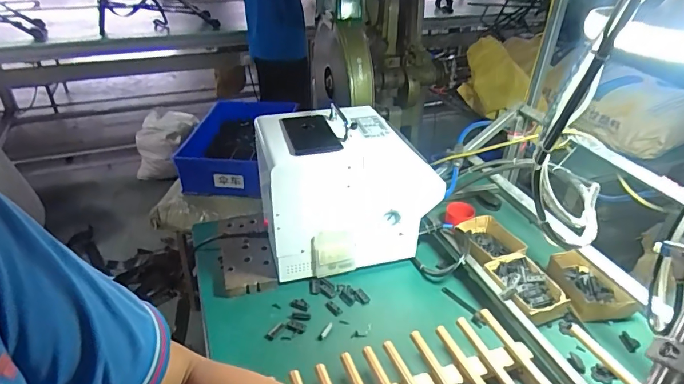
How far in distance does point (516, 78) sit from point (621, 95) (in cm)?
33.9

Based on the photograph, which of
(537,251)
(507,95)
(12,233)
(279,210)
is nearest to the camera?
(12,233)

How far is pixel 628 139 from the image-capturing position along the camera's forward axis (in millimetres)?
1404

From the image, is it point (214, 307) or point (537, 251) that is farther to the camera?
point (537, 251)

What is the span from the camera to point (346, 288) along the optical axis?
2.943ft

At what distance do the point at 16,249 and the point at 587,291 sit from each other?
914 millimetres

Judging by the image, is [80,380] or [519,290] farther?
[519,290]

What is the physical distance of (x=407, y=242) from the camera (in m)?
0.94

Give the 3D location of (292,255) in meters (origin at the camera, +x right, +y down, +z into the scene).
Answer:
(-0.097, 0.124, 0.860)

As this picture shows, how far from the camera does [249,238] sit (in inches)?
39.22

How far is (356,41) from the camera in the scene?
130.7 cm

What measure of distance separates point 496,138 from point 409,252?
40.5 cm

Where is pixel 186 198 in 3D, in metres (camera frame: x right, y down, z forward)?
(-0.561, 0.024, 1.586)

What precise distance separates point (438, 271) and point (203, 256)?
53.0 cm

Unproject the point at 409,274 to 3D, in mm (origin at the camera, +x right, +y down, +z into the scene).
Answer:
(145, 176, 936)

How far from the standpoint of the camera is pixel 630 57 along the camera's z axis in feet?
4.72

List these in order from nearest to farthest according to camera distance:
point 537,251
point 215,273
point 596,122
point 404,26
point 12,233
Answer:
point 12,233
point 215,273
point 537,251
point 404,26
point 596,122

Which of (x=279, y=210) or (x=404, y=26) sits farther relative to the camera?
(x=404, y=26)

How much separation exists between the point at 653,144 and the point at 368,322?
114.4 centimetres

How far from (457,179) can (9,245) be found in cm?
96.2

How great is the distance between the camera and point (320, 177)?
0.78 metres

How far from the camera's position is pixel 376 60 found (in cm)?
146.2

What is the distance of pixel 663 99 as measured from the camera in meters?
1.36
